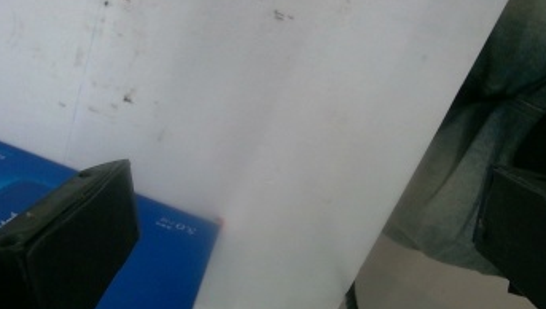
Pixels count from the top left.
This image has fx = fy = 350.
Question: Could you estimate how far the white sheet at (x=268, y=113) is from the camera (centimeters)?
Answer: The camera is 29.3 centimeters from the white sheet at (x=268, y=113).

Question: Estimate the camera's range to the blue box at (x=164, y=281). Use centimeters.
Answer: 22.5 centimeters.

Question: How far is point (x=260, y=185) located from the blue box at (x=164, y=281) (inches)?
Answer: About 4.7 inches apart.

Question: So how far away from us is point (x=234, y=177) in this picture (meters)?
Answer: I'd estimate 0.309 meters.

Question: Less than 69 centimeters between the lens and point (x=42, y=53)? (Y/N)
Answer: Y

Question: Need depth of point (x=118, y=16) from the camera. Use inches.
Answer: 10.8 inches from the camera.

